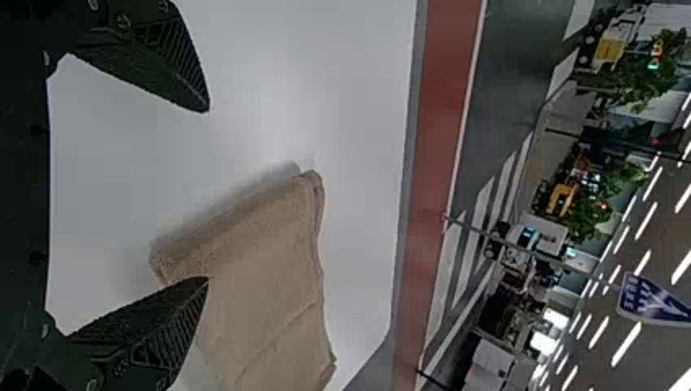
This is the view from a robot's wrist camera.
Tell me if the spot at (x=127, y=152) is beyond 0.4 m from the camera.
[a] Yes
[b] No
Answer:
[b] No
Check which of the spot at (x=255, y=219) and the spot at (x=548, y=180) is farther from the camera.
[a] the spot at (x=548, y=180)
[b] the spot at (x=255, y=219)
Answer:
[a] the spot at (x=548, y=180)
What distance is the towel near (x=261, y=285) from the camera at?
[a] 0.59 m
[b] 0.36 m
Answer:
[b] 0.36 m
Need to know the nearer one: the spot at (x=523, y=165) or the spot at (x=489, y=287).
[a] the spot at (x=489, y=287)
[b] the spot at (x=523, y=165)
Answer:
[b] the spot at (x=523, y=165)
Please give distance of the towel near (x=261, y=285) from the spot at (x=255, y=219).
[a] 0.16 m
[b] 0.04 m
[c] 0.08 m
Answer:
[c] 0.08 m
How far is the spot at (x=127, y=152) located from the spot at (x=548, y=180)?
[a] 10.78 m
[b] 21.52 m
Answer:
[a] 10.78 m
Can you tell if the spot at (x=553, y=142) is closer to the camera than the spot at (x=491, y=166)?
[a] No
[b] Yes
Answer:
[a] No
